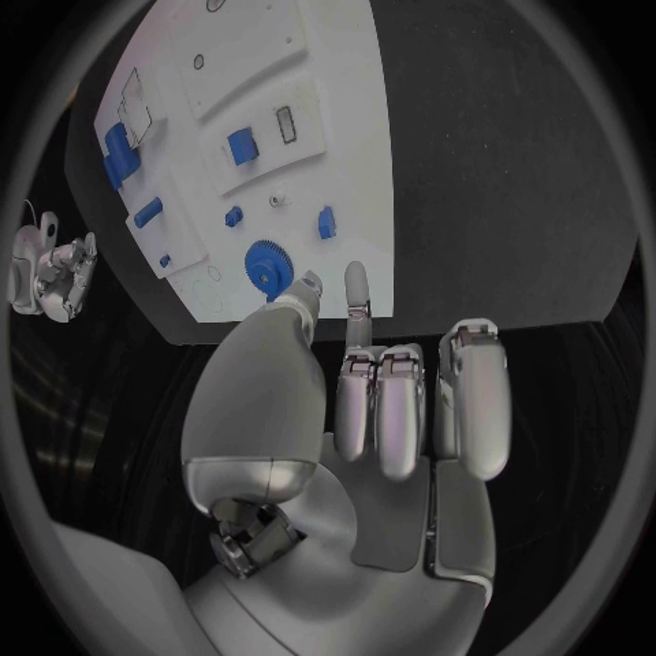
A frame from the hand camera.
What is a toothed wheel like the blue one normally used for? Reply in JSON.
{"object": "gear", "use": "transmitting rotation and torque between moving parts"}
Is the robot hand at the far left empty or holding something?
It looks empty, with its fingers curled.
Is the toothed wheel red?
No, it's blue.
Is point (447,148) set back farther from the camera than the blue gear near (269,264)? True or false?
False.
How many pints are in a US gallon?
8 pints
